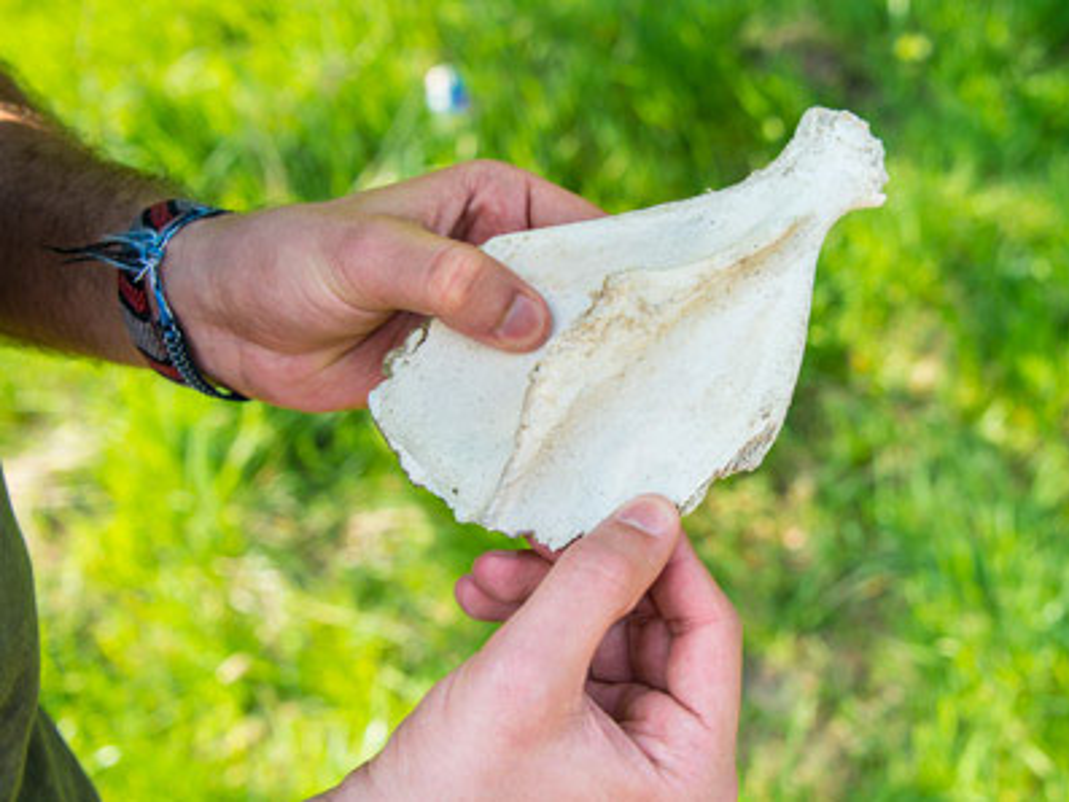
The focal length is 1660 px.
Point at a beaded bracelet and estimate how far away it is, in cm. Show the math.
Pixel: (152, 289)
Endpoints: (141, 213), (179, 383)
Span in the image = sqrt((179 - 141)^2 + (383 - 213)^2) = 174 px
Real span: about 5.7 cm
Distance = focal length * real span / span in the image = 1660 * 5.7 / 174 = 54.4 cm
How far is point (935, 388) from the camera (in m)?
0.754
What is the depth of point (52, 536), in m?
0.720
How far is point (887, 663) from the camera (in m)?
0.664
